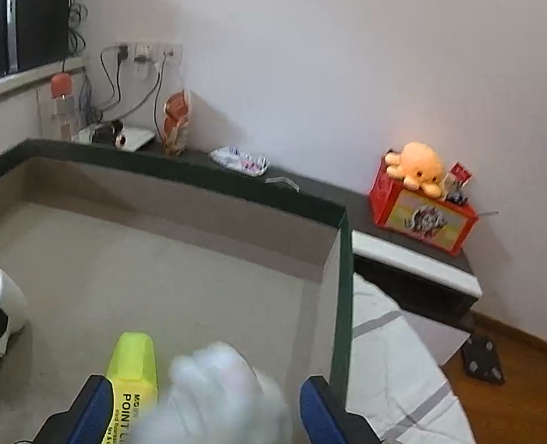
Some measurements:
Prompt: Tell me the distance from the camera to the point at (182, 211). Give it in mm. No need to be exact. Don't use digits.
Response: two hundred fifty-four millimetres

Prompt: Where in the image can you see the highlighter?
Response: (125, 414)

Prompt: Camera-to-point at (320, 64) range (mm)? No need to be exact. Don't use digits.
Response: one thousand thirteen millimetres

